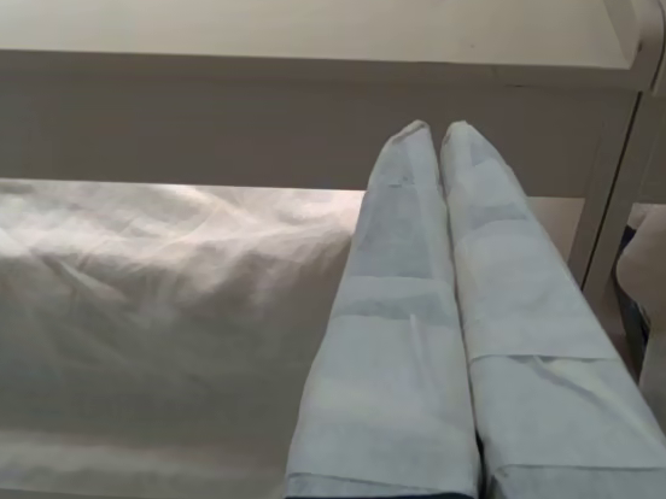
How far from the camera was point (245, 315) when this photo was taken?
75.5 centimetres

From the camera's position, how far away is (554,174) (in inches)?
19.14

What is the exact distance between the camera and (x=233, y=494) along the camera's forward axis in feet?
2.647

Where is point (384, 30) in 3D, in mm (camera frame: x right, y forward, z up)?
(30, 446, 126)

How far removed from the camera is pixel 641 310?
86.5 cm

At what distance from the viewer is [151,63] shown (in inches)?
17.20

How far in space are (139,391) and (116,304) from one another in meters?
0.097

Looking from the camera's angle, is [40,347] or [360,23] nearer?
[360,23]

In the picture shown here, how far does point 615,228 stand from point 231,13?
288 millimetres

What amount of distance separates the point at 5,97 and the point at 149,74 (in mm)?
90

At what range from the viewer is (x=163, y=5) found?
471mm

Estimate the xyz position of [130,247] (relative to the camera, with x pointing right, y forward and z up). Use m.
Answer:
(-0.193, 0.768, 0.002)

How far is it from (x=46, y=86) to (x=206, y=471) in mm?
473

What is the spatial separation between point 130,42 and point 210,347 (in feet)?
1.294

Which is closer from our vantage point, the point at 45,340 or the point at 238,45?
the point at 238,45

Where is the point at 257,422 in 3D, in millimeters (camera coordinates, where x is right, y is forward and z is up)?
(-74, 798, -171)

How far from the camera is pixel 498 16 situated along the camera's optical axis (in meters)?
0.458

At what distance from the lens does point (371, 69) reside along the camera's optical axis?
43.0 centimetres

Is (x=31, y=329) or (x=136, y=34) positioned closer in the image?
(x=136, y=34)

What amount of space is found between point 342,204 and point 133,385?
0.910 ft

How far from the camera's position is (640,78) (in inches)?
16.60
